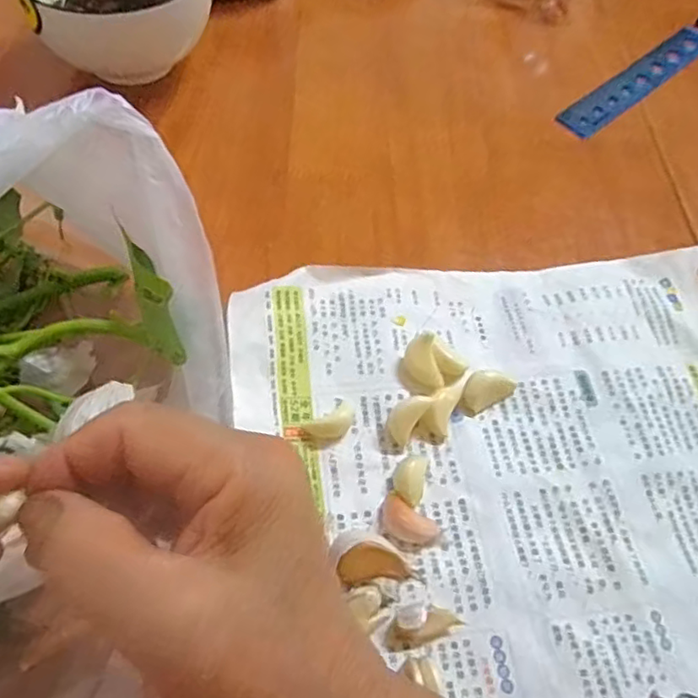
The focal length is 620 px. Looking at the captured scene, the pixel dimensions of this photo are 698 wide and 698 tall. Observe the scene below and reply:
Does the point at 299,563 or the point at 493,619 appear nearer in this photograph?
the point at 299,563

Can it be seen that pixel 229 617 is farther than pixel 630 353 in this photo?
No

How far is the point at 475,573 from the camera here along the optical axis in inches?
11.90

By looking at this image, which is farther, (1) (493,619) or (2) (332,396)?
(2) (332,396)

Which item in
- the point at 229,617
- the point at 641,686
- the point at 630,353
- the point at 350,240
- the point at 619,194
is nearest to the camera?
the point at 229,617

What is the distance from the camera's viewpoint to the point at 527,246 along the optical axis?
421 millimetres

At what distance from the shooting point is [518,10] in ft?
1.962

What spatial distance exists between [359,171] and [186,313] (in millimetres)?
204

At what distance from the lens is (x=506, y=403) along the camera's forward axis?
0.353 m

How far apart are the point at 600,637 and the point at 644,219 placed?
29.3cm

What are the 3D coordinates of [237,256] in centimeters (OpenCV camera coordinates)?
(-7.1, -5.9, 39.4)

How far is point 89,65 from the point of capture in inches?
17.43

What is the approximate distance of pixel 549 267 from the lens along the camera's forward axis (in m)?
0.409

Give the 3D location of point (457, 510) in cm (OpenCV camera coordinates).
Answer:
(5.5, 8.2, 31.9)

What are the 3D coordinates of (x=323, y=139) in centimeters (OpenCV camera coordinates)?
(-1.9, -15.6, 46.0)

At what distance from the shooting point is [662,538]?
0.320 meters

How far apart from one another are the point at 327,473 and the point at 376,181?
222 millimetres

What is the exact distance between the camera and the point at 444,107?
0.495 m

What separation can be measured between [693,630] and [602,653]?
4.7 centimetres

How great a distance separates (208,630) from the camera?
15.7cm

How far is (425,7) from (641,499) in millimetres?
475

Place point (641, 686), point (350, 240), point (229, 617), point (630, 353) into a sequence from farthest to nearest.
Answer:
point (350, 240) > point (630, 353) > point (641, 686) > point (229, 617)

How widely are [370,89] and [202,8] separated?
14.0 cm
